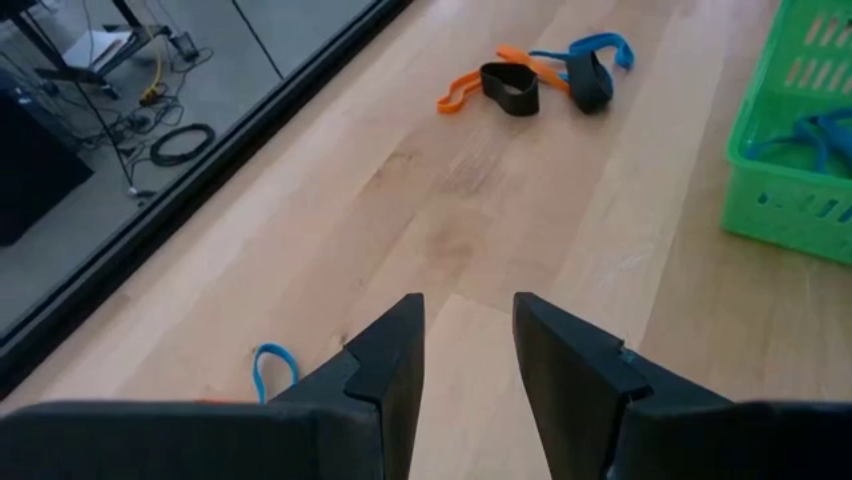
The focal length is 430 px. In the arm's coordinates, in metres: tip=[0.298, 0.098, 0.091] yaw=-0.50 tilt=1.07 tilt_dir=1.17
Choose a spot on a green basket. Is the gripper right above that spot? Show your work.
Green basket: pixel (788, 202)
Where the gripper would land: (493, 439)
Gap right in the image ≈ 0.135 m
Gap up in the image ≈ 0.076 m
Image right, in the arm's axes = (cos(yaw), sin(yaw)) = (cos(-0.50), sin(-0.50)) = (0.878, -0.479)
Image up, in the arm's axes = (-sin(yaw), cos(yaw)) = (0.479, 0.878)
Move = gap right × image right + gap up × image up = 0.135 × (0.878, -0.479) + 0.076 × (0.479, 0.878) = (0.155, 0.002) m
New position = tip + move = (0.298, 0.098) + (0.155, 0.002) = (0.453, 0.100) m
Distance to move = √(0.155² + 0.002²) = 0.155 m
Lined up (within 0.02 m)? 0.155 ≥ 0.02, so no
